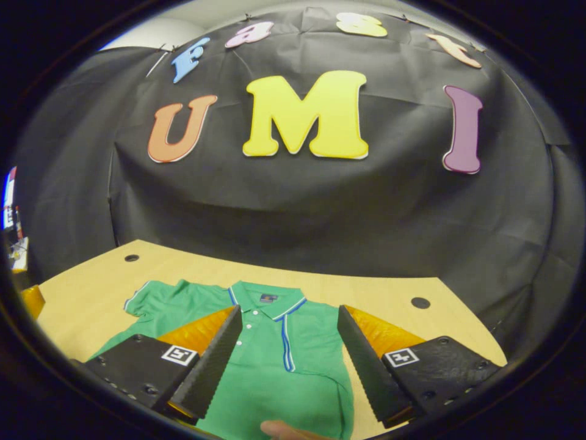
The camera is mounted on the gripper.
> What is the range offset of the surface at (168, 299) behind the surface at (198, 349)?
253 mm
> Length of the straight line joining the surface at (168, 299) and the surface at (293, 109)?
623 mm
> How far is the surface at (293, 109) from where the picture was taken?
466 mm
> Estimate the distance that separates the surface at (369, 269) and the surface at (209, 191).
567 mm
